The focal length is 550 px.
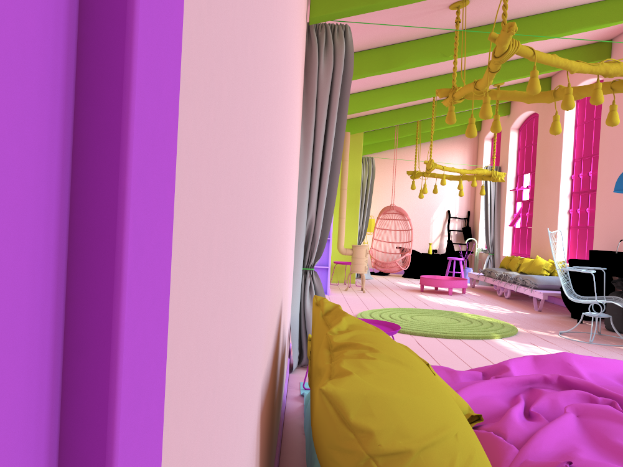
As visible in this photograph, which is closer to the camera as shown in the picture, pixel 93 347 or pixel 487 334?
pixel 93 347

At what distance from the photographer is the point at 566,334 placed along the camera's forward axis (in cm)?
645

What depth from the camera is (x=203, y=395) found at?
452mm

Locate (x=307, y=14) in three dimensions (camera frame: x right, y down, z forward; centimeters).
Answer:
(-3, -190, 479)

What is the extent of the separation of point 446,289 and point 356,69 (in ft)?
20.2

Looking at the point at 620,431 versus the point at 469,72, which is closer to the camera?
the point at 620,431

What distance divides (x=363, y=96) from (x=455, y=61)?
2.99 metres

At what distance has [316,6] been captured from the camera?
13.6ft

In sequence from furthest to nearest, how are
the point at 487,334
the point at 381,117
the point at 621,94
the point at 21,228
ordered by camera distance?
the point at 381,117
the point at 621,94
the point at 487,334
the point at 21,228

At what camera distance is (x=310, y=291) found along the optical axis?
14.6 ft

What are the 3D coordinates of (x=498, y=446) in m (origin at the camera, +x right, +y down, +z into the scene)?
(0.64, 0.73, 1.90)

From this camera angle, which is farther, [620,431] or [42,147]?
[620,431]

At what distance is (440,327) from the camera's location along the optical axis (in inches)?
241

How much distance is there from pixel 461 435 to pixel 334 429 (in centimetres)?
40

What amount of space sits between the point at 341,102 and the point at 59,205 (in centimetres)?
446

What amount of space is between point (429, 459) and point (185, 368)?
1.06 metres

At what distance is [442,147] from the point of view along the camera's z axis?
14482 mm

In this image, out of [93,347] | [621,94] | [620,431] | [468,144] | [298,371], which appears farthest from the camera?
[468,144]

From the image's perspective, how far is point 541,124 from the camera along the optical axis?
10605 mm

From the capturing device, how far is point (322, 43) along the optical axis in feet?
14.7

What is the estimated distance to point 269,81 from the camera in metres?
0.96

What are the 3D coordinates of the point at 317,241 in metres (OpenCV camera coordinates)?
(0.05, 0.06, 4.42)

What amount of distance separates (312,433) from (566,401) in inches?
57.5
